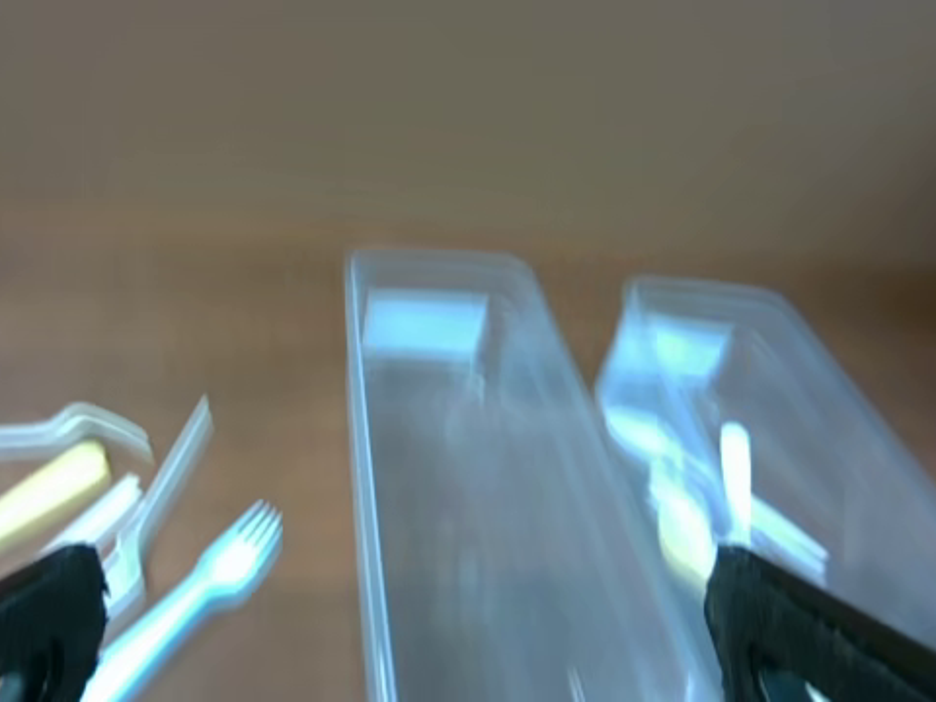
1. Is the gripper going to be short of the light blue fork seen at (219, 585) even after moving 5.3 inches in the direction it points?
yes
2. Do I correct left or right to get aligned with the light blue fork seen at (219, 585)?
left
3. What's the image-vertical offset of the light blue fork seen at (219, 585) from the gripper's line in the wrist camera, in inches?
down 7.9
